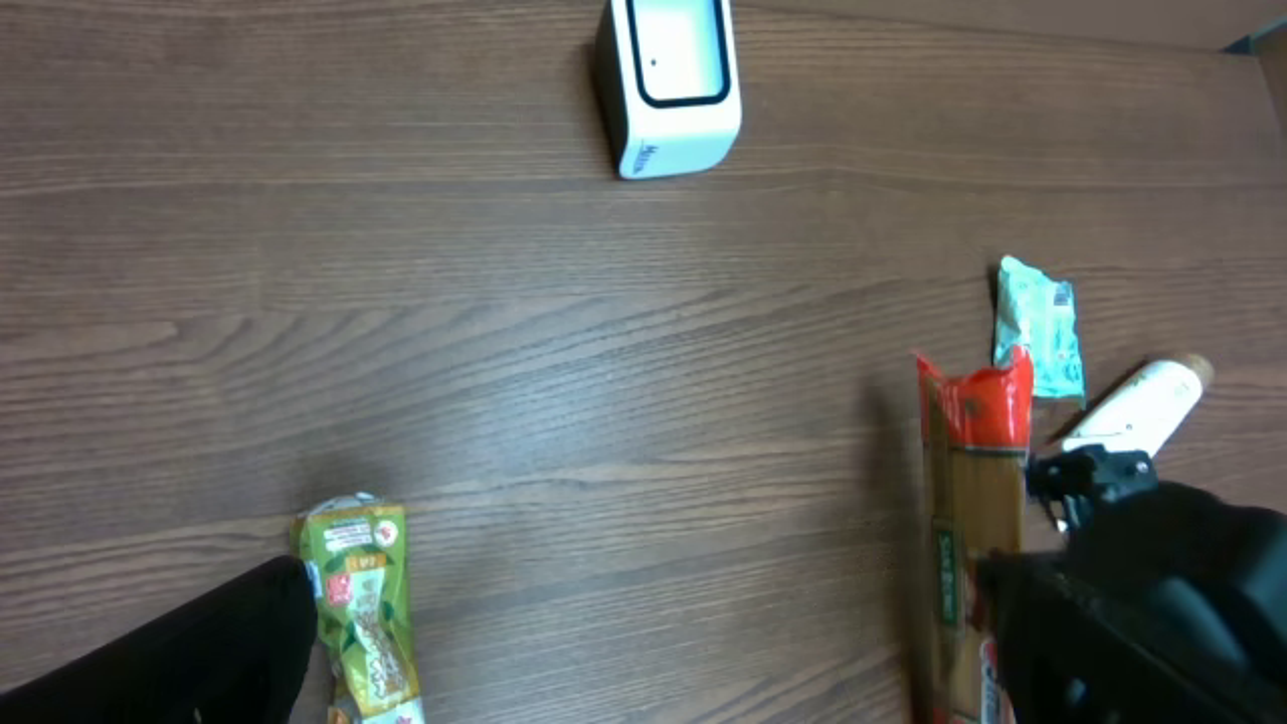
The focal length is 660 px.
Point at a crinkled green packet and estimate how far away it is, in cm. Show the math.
Pixel: (1034, 298)
Edge pixels: (1039, 270), (1039, 397)
Size in pixels = 397 - 270 = 127 px
Actual size: about 11.5 cm
Depth = focal length * actual size / size in pixels = 660 * 11.5 / 127 = 59.8 cm
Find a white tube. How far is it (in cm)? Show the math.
Pixel: (1137, 419)
Edge pixels: (1118, 388), (1168, 438)
Size in pixels = sqrt((1168 - 1118)^2 + (438 - 388)^2) = 71 px
Actual size: about 6.0 cm
Depth = focal length * actual size / size in pixels = 660 * 6.0 / 71 = 55.8 cm
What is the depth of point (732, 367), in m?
0.50
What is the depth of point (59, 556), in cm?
35.3
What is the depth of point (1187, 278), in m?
0.68
